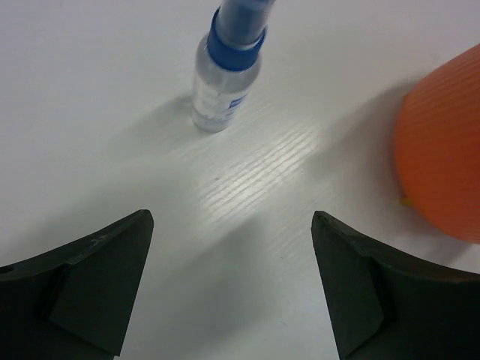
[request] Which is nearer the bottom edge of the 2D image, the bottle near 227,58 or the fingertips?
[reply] the fingertips
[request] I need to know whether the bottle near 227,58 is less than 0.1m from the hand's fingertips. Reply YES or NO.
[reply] YES
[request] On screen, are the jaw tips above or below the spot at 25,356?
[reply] above
